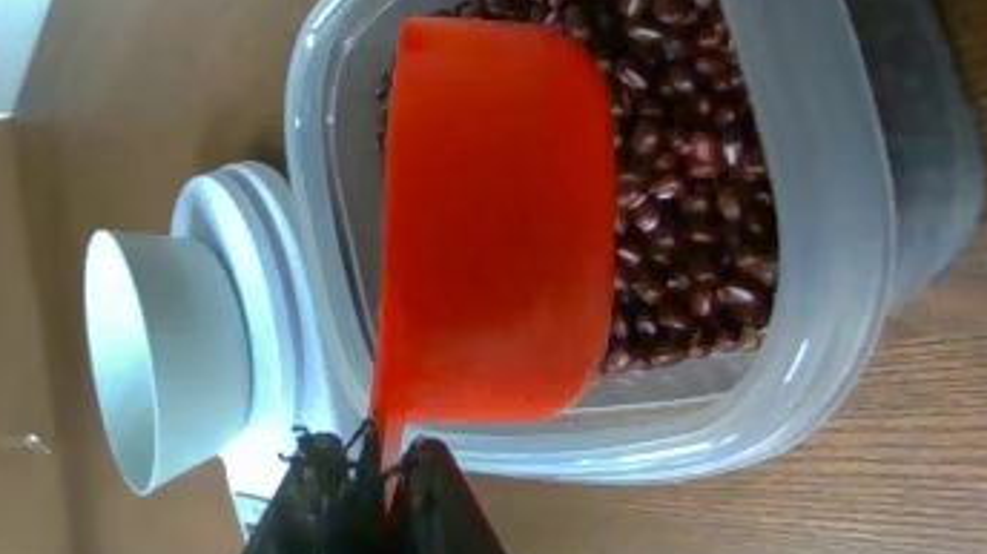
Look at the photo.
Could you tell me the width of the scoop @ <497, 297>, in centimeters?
2.4 centimeters.
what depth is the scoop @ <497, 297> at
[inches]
3.6 inches.
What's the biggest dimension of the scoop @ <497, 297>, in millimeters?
45 millimeters.
